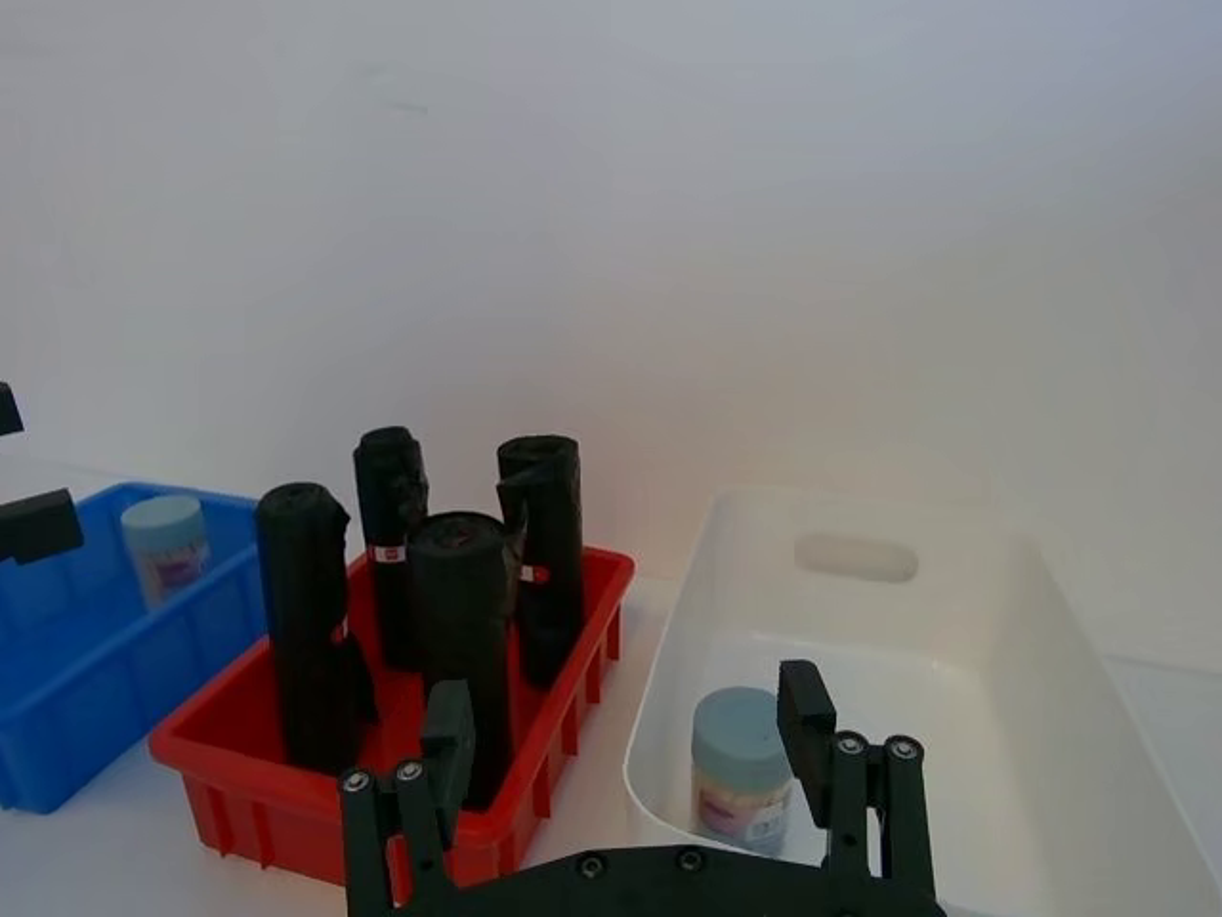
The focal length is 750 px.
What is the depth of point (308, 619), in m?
0.367
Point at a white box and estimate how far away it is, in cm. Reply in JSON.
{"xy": [944, 639], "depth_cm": 48.8}
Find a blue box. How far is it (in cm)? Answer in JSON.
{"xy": [96, 667], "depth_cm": 39.5}
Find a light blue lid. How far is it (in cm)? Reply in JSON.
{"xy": [736, 736], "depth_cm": 33.3}
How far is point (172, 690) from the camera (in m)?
0.452
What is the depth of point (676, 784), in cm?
39.7
